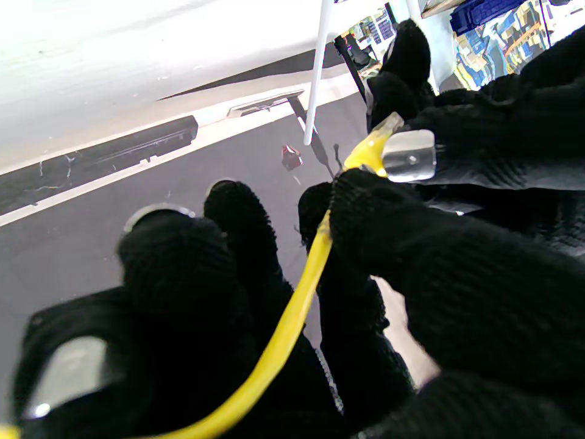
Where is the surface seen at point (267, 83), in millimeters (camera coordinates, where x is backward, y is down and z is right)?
(-768, -312, -56)

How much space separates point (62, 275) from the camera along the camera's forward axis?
48.2 cm

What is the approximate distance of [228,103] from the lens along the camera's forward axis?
689 mm

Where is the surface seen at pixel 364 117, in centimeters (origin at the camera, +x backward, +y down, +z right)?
(-102.0, -31.2, 22.3)

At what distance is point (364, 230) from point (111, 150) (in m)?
0.562

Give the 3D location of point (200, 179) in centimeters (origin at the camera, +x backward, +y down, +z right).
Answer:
(-62.8, -7.5, -17.1)

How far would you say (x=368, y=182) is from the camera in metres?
0.086

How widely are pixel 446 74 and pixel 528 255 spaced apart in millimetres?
2050

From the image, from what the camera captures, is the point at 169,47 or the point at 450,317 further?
the point at 169,47

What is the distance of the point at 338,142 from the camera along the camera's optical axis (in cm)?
91.0

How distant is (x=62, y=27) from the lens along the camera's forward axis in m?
0.234

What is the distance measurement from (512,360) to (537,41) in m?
3.423

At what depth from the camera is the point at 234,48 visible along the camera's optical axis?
0.483 m

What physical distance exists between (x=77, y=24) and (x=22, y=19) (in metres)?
0.040

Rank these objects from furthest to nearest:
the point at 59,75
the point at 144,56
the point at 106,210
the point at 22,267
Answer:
the point at 106,210 → the point at 22,267 → the point at 144,56 → the point at 59,75

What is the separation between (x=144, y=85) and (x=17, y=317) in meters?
0.352

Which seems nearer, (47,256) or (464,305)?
(464,305)

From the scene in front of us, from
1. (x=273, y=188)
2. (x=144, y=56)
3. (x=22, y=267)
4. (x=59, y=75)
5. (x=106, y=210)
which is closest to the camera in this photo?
(x=59, y=75)

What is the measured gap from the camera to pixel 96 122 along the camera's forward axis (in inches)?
19.13

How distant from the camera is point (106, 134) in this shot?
1.733ft

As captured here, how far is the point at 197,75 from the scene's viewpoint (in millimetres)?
522

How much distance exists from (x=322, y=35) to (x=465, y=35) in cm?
208.6

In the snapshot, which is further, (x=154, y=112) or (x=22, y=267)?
(x=154, y=112)
